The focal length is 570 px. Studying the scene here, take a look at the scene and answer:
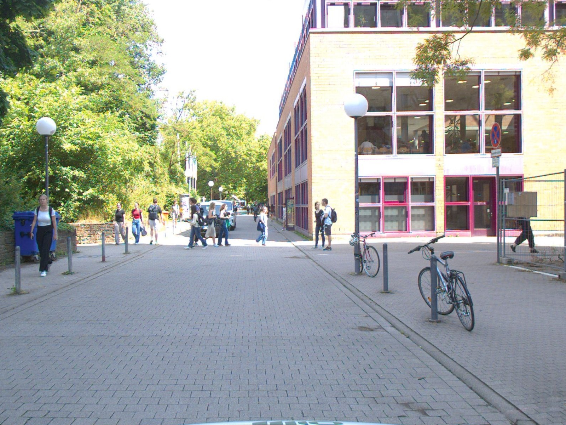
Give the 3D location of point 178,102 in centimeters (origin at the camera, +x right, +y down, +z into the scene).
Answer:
(-1160, -1163, 6300)

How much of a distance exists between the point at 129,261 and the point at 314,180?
11657mm

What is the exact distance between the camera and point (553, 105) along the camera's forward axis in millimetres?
26907

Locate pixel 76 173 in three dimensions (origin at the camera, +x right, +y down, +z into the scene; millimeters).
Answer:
(-8731, -1584, 23954)

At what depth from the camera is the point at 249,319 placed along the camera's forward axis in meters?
8.04

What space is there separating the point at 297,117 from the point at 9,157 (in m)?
18.0

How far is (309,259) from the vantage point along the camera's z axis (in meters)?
17.5

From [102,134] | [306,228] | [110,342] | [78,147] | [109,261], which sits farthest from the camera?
[306,228]

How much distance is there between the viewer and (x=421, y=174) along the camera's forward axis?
26577 millimetres

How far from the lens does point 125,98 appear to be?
126 ft

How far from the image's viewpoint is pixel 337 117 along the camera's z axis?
2630 cm

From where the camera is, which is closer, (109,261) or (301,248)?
(109,261)

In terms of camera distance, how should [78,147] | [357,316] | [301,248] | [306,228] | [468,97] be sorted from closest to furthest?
[357,316] → [301,248] → [78,147] → [306,228] → [468,97]

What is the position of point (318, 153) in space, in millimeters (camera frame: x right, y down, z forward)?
(1632, -2595, 26280)

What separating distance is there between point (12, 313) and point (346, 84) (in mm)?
20575

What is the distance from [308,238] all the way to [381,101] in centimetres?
1109

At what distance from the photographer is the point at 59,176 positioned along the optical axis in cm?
2391

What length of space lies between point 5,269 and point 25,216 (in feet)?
5.68

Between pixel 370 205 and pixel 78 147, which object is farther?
pixel 370 205

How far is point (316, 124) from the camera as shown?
2630 cm

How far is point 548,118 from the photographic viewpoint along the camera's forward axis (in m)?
26.9

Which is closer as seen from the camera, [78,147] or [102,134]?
[78,147]

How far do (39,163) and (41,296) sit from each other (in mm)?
15549
